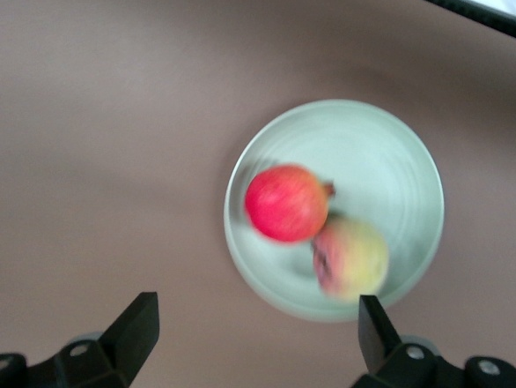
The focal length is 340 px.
### how much left or right till im lined up with the yellow-green peach
Measure in cm.
7.5 to the right

### What forward advance puts the fingertips level with the yellow-green peach in cm? Leave out the unit.
14.5

